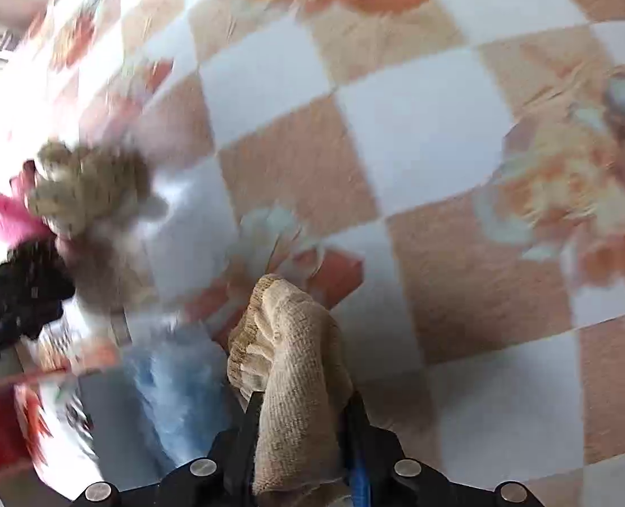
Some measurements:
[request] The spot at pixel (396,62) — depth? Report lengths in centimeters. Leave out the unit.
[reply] 13.5
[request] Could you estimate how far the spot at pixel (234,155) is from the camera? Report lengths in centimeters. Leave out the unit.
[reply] 16.7
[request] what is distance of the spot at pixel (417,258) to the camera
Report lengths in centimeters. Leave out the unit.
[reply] 13.3
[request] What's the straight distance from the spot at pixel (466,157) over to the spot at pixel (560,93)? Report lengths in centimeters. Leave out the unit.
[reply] 5.5
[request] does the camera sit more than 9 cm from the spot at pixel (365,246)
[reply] Yes.
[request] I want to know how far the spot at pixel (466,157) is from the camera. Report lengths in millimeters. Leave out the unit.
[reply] 125
